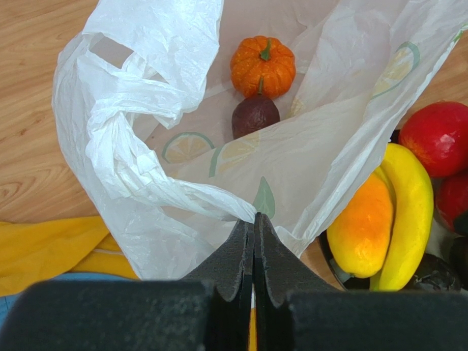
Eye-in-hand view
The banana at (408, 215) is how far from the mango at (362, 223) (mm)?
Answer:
44 millimetres
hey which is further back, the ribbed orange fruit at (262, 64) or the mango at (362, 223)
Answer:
the ribbed orange fruit
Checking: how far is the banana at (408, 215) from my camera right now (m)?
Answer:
0.318 metres
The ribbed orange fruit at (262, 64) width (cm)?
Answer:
8.0 centimetres
